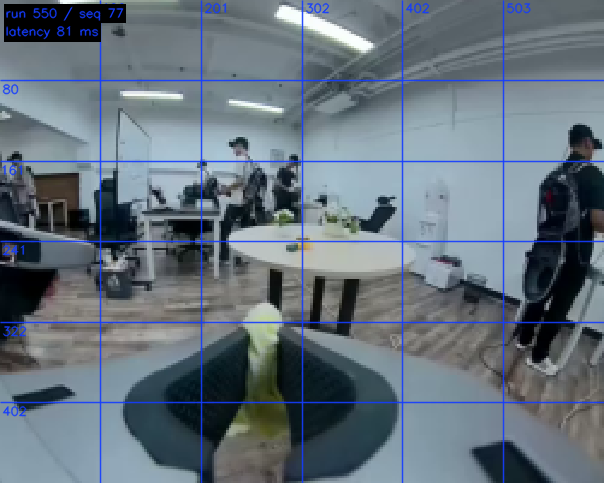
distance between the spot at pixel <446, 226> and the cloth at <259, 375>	3.36 m
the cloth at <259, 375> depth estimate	0.10 m
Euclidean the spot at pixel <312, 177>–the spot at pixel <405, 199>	2.88 m
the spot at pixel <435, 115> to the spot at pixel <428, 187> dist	1.12 m
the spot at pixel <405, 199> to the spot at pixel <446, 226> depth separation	0.55 m
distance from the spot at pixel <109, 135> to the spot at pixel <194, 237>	3.94 m
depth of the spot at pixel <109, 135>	3.31 m
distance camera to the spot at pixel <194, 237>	2.84 m
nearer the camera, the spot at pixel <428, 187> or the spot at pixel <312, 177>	the spot at pixel <428, 187>
